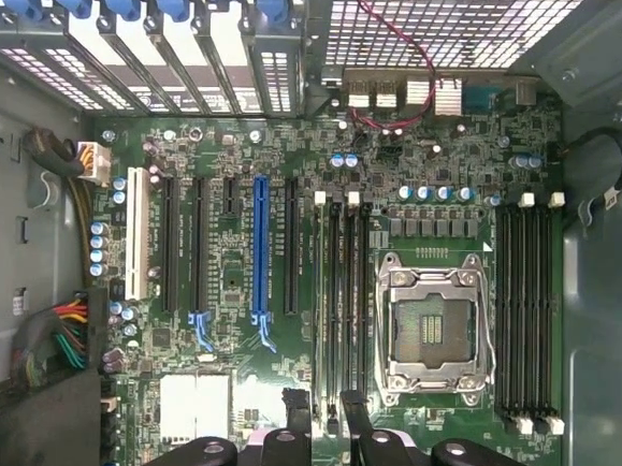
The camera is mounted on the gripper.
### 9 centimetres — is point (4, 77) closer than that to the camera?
no

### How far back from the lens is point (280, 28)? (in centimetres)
Approximately 18.3 centimetres.

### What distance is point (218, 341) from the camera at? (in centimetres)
The camera is 28.3 centimetres from point (218, 341).

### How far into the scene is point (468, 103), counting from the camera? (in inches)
Its depth is about 11.4 inches.

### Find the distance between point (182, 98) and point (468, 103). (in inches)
~7.4 inches

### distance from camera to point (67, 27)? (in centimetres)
Its depth is about 18.1 centimetres.

